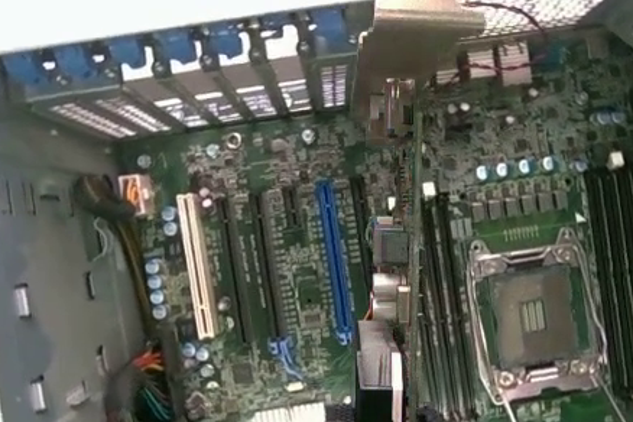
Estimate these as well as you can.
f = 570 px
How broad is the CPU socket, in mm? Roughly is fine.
about 77mm

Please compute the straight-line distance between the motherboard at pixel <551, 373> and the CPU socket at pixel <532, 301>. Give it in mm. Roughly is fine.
about 46mm

